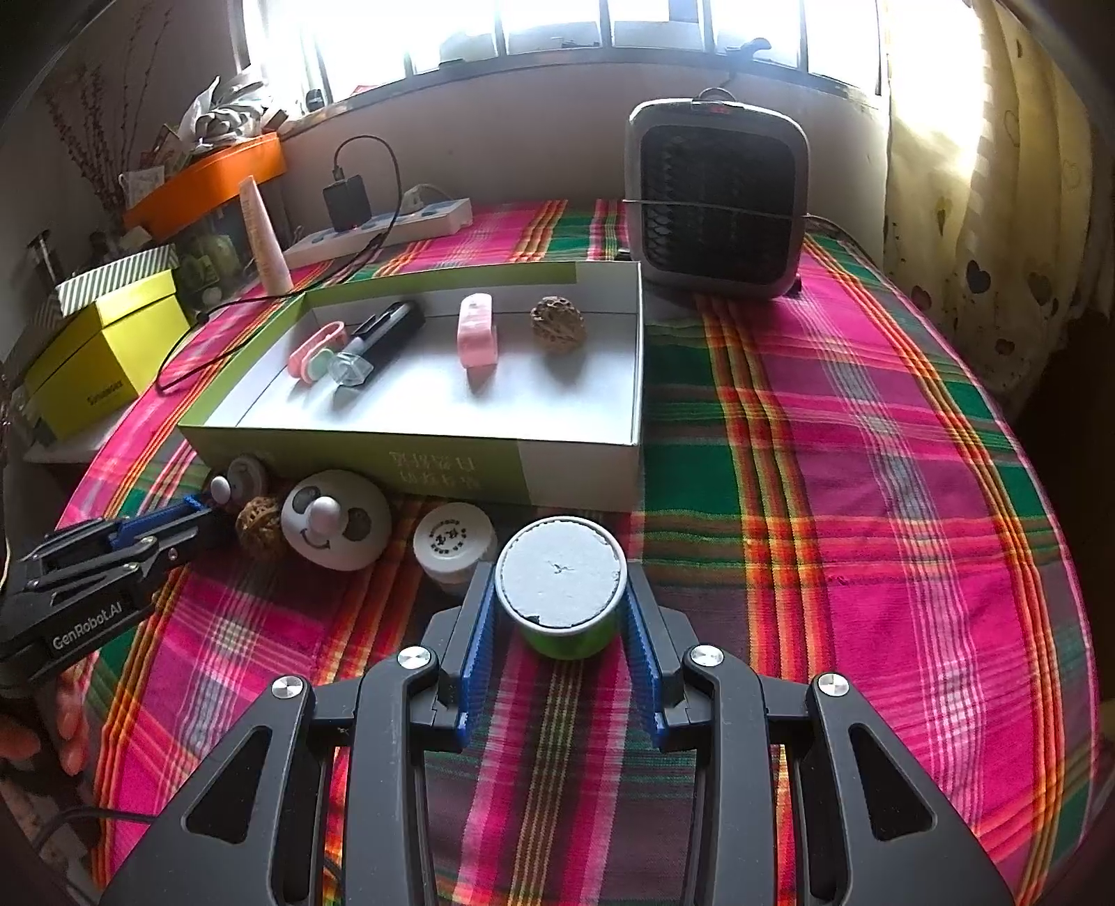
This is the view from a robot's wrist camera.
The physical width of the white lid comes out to 3.3 cm.
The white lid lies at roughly 10.7 cm from the camera.
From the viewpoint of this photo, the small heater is 20.6 cm away.
